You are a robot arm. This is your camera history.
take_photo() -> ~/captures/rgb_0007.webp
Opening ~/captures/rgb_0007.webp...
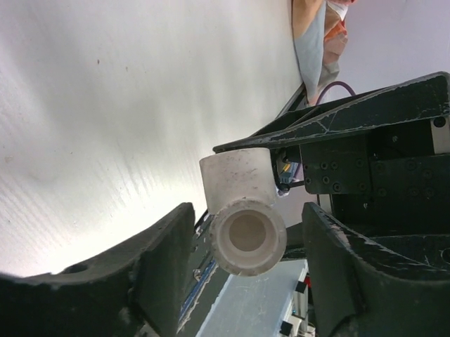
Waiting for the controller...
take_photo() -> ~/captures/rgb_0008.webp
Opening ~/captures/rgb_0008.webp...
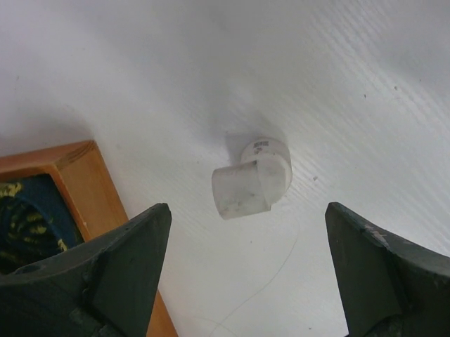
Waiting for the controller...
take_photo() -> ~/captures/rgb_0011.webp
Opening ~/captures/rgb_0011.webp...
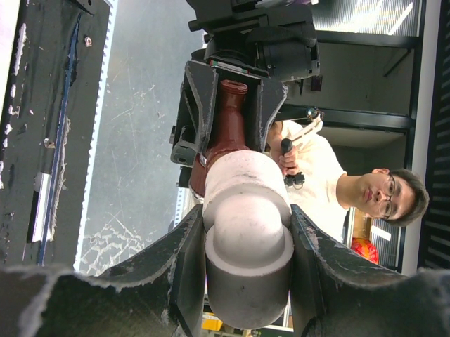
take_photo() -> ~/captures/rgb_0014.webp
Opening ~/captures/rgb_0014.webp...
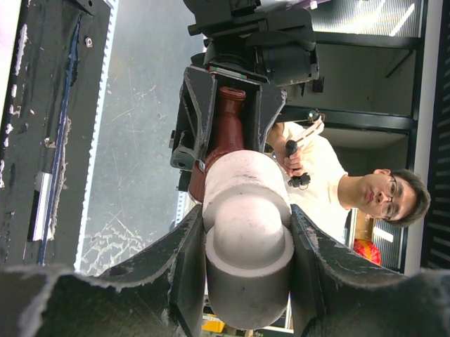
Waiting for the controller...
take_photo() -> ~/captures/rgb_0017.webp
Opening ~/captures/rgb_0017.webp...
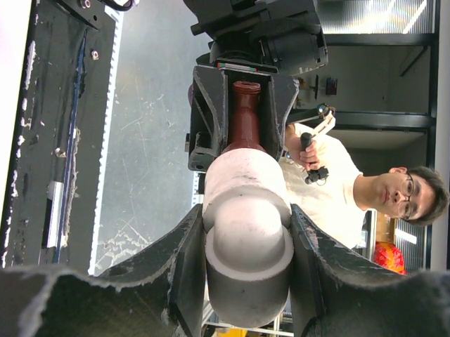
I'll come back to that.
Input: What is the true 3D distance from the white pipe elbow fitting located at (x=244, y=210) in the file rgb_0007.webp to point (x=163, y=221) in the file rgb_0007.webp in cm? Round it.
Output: Straight line: 4 centimetres.
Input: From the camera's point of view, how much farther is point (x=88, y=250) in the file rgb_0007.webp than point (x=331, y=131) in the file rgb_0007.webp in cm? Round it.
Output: Looks like 4 centimetres.
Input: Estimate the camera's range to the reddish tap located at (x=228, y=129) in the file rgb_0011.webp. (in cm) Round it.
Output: 19 centimetres.
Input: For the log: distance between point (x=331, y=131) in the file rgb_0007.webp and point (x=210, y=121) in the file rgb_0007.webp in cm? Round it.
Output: Estimated: 15 centimetres.
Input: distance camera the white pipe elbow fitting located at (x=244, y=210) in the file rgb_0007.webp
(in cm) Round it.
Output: Close to 13 centimetres.
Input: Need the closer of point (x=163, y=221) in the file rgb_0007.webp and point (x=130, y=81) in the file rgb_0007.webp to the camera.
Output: That's point (x=163, y=221) in the file rgb_0007.webp.
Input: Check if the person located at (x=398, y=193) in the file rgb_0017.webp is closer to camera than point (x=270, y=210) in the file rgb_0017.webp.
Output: no
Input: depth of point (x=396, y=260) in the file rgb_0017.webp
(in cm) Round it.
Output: Around 298 centimetres.
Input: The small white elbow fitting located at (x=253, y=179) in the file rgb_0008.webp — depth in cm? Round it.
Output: Its depth is about 18 centimetres.
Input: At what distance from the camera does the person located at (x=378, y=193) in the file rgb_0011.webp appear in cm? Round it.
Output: Roughly 103 centimetres.
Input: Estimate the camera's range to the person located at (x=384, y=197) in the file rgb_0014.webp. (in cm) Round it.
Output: The person located at (x=384, y=197) in the file rgb_0014.webp sits about 102 centimetres away.
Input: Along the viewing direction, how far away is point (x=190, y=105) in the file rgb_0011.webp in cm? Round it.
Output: 22 centimetres.
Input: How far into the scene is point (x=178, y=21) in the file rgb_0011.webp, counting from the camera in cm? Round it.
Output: Estimated at 62 centimetres.
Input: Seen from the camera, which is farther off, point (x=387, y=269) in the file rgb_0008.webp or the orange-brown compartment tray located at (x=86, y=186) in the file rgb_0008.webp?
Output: Farther: the orange-brown compartment tray located at (x=86, y=186) in the file rgb_0008.webp
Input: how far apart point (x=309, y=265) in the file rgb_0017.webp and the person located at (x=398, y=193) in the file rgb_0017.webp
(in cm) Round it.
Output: I get 106 centimetres.
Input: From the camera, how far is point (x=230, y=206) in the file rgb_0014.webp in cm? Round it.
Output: Roughly 11 centimetres from the viewpoint.
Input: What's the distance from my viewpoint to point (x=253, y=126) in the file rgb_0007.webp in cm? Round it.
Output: The depth is 37 centimetres.
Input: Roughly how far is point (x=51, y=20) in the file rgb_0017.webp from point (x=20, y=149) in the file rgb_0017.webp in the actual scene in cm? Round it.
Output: I get 13 centimetres.
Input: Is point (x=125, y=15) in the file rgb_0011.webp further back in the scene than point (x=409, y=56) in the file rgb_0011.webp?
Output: no
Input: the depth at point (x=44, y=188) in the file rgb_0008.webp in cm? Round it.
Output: Point (x=44, y=188) in the file rgb_0008.webp sits about 20 centimetres away.
